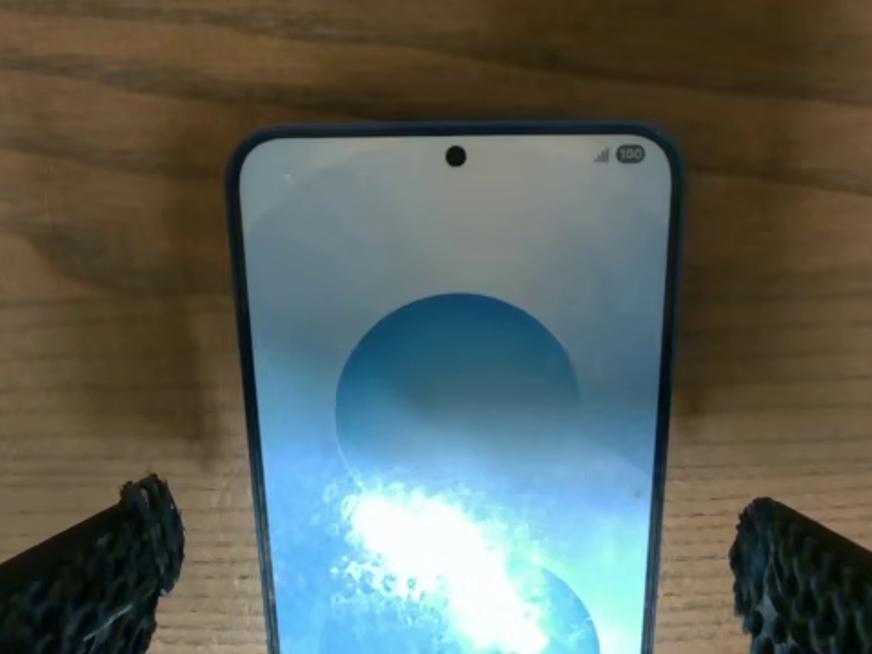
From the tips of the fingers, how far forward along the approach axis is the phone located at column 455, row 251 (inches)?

0.9 in.

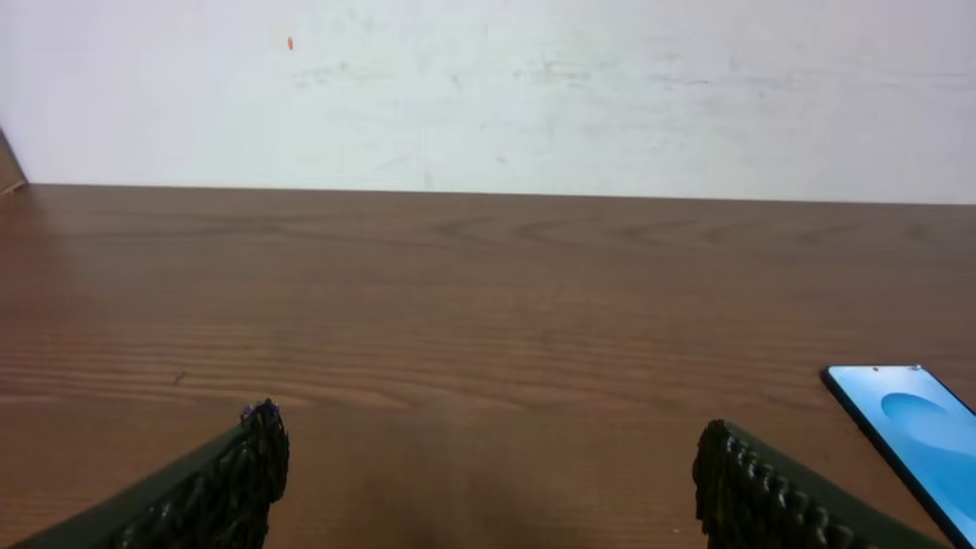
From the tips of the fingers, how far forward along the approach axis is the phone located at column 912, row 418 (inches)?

6.5 in.

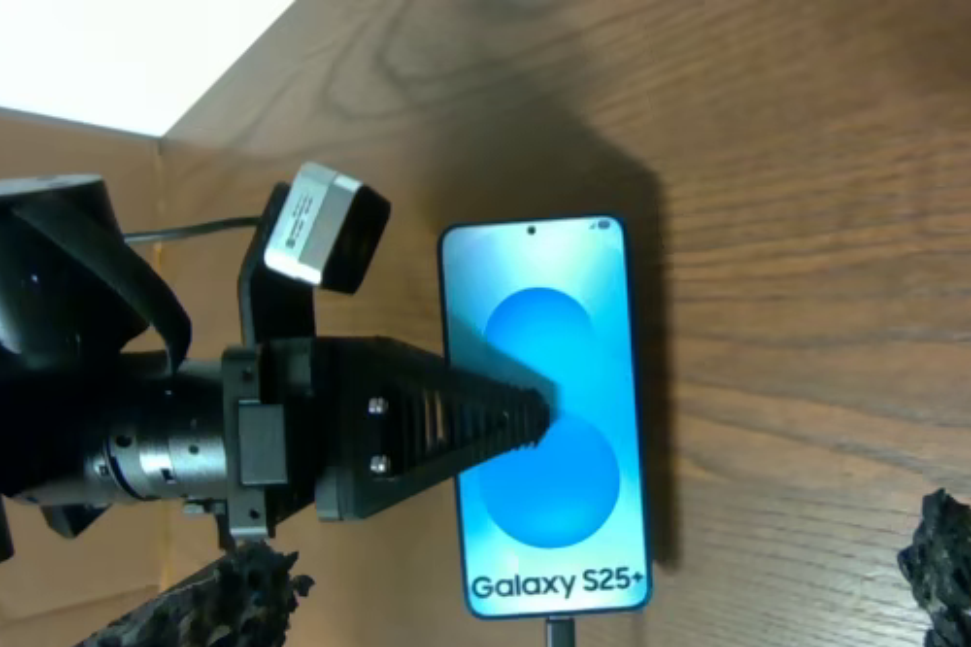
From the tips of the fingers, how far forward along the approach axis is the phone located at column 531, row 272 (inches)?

6.5 in.

